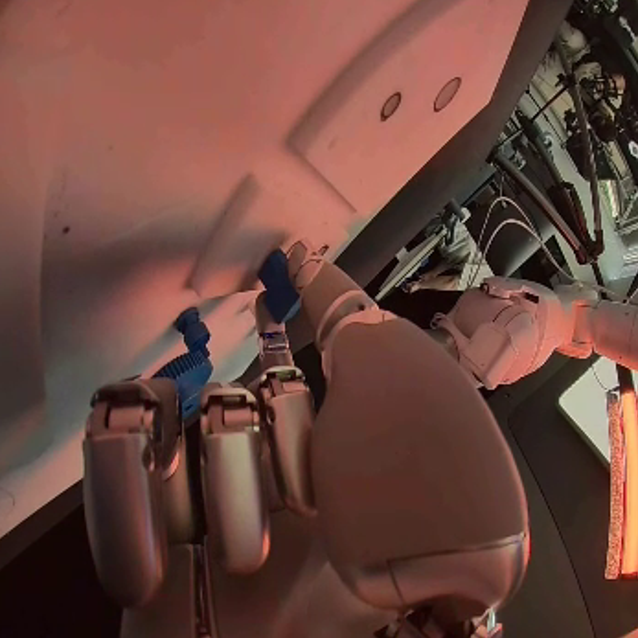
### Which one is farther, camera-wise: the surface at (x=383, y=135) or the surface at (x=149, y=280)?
The surface at (x=383, y=135).

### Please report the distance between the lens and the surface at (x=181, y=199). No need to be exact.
69 millimeters.

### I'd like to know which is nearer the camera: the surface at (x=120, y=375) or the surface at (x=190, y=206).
The surface at (x=190, y=206).

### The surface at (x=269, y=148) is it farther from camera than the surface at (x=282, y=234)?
No.

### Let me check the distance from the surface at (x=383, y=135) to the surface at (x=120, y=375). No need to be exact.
165 millimeters.

